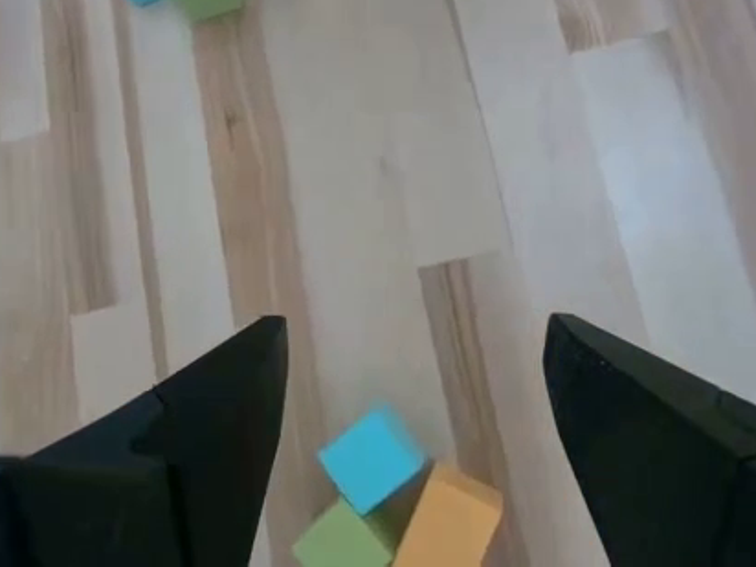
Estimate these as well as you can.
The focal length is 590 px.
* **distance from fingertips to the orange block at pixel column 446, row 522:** 0.14 metres
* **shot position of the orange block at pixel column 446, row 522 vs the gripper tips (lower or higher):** lower
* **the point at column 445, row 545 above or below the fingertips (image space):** below
